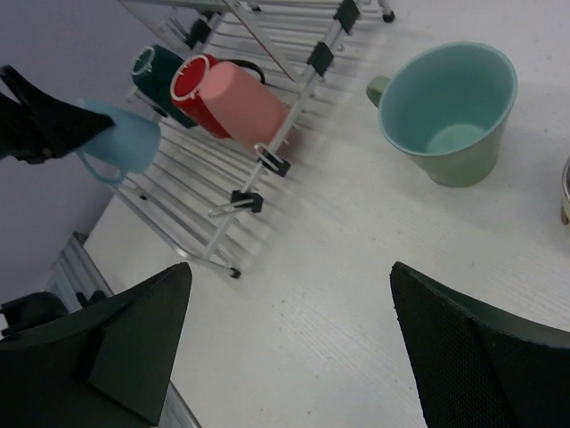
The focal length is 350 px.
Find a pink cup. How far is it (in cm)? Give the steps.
Position in the image: (250, 111)
Edges: (206, 75), (274, 134)
Span in pixels = sqrt((274 - 206)^2 + (134 - 75)^2) = 90 px
Real span ≈ 10.2 cm
Distance from the camera = focal length * real span / span in pixels = 350 * 10.2 / 90 = 39.7 cm
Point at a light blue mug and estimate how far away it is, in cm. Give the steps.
Position in the image: (443, 107)
Edges: (423, 52), (487, 174)
Span in pixels = sqrt((487 - 423)^2 + (174 - 52)^2) = 138 px
Real span ≈ 12.9 cm
Distance from the camera = focal length * real span / span in pixels = 350 * 12.9 / 138 = 32.7 cm
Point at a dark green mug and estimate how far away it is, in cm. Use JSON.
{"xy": [155, 64], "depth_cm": 47.9}
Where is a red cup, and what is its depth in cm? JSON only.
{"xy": [184, 85], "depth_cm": 45.9}
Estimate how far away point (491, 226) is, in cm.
33.3
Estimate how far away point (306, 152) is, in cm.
48.5
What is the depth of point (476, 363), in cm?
7.9
